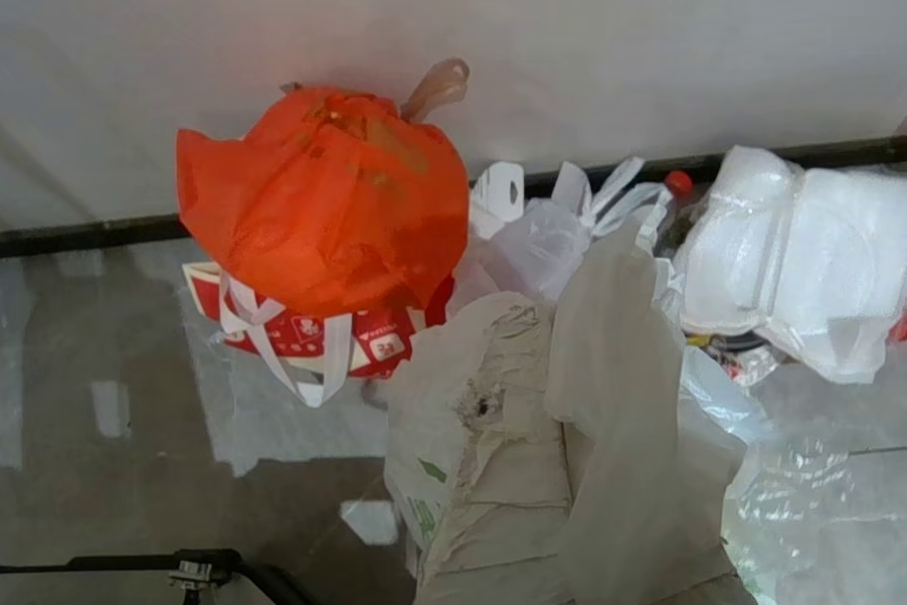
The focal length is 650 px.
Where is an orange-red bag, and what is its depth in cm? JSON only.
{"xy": [321, 199], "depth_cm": 51.4}
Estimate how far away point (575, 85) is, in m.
0.634
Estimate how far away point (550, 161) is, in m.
0.766
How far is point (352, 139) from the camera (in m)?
0.530
